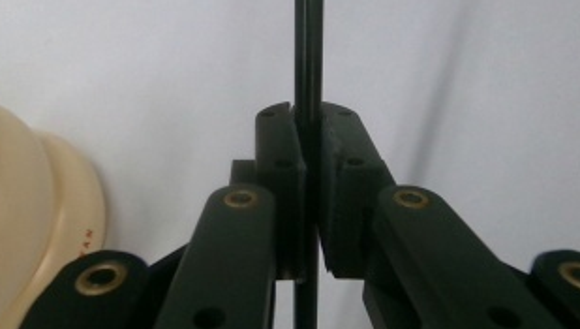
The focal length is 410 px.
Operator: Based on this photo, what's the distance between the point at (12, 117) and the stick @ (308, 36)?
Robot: roughly 13.5 centimetres
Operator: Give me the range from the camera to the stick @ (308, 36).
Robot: roughly 9.8 centimetres
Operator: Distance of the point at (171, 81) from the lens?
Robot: roughly 21.3 centimetres
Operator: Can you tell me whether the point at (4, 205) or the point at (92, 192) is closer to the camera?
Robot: the point at (4, 205)
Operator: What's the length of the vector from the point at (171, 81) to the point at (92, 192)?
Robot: roughly 6.9 centimetres
